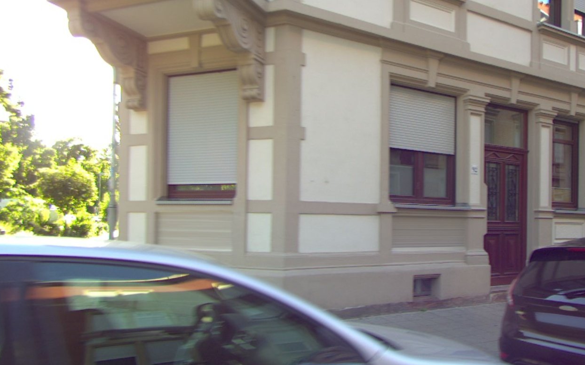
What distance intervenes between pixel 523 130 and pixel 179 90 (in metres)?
6.15

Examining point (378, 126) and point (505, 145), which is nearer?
point (378, 126)

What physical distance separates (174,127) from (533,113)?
6338 mm

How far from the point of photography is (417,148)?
292 inches

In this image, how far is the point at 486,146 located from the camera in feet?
26.2

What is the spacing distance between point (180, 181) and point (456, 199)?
175 inches

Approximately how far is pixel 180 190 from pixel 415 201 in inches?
139

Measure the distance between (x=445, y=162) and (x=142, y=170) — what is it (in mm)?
4792

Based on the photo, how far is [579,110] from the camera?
889 centimetres

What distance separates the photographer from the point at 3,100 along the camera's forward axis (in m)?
16.6

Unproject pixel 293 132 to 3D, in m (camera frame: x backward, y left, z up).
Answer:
(-6.21, -0.03, 0.63)

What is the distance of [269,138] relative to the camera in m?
6.28

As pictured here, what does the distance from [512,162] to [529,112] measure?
975mm

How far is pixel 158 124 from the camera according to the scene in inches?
281

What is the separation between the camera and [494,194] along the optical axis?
8042 millimetres

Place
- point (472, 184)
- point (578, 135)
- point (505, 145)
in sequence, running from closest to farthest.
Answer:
point (472, 184) → point (505, 145) → point (578, 135)

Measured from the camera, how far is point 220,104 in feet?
22.4

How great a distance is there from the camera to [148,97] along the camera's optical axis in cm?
708

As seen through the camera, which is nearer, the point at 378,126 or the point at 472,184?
the point at 378,126

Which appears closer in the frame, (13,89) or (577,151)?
(577,151)

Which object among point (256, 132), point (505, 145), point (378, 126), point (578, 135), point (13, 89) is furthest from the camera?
point (13, 89)

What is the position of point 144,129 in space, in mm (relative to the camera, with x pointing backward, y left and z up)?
(-7132, 2134, 728)

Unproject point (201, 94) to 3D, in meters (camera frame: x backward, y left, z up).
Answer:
(-6.95, 1.27, 1.21)
